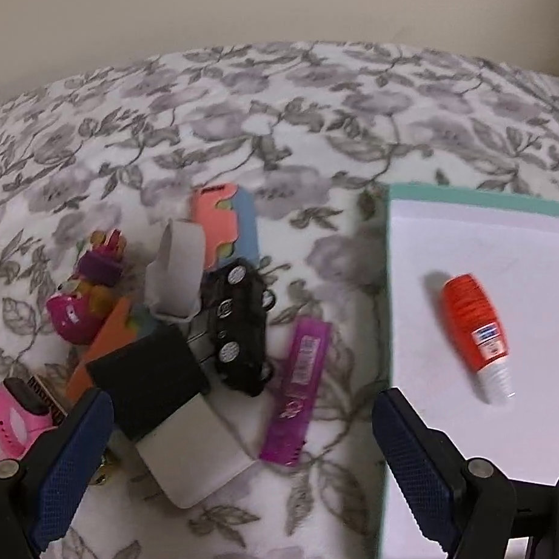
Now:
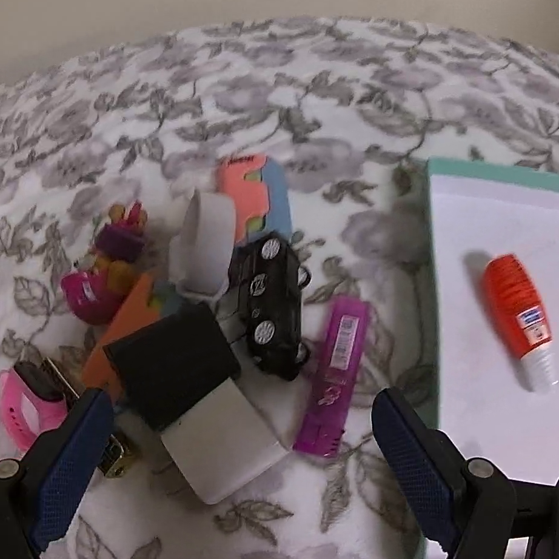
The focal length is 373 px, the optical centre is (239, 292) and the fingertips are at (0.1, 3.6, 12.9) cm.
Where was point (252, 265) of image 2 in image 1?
[220, 290]
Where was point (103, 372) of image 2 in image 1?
[85, 388]
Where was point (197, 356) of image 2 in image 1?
[181, 366]
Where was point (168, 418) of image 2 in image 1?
[145, 430]
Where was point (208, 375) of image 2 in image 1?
[193, 382]
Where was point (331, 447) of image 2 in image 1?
[293, 456]
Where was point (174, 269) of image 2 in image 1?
[149, 293]
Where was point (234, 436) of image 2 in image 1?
[204, 447]
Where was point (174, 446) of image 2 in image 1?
[149, 456]
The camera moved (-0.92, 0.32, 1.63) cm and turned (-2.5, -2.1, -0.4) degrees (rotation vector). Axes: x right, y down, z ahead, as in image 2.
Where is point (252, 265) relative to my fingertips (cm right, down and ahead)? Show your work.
Match in image 1: (220, 290)
Lens distortion: small
With the camera's turn undone = (220, 290) rotated by (2.5, 2.1, 0.4) degrees = (234, 274)
Shift in x = 234 - 252 = -18 px
Pixels from centre = 234 - 239 = -5 px
Depth = (focal length · move right - pixels from centre · move ahead) / shift = (373 · (-0.92) - (-5) · 1.63) / (-18) = (-343.16 - (-8.15)) / (-18) = -335.01 / (-18) = 18.6 cm
Right of the camera = (x - centre x) · depth / focal length = (252 - 239) · 18.6 / 373 = 0.6 cm
Down from the camera = (y - centre y) · depth / focal length = (265 - 292) · 18.6 / 373 = -1.3 cm
Offset = (right, down, depth) - fingertips = (0.6, -1.3, 18.6) - (0.1, 3.6, 12.9) = (0.5, -4.9, 5.7) cm
Between the fingers? no
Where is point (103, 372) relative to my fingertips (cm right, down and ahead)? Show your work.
Match in image 1: (85, 388)
Lens distortion: too large to triangulate
Depth ≈ 17.9 cm
Right of the camera ≈ -7.0 cm
Down from the camera ≈ 4.1 cm
Offset = (right, down, depth) - fingertips = (-7.0, 4.1, 17.9) - (0.1, 3.6, 12.9) = (-7.1, 0.5, 5.0) cm
Between the fingers? no
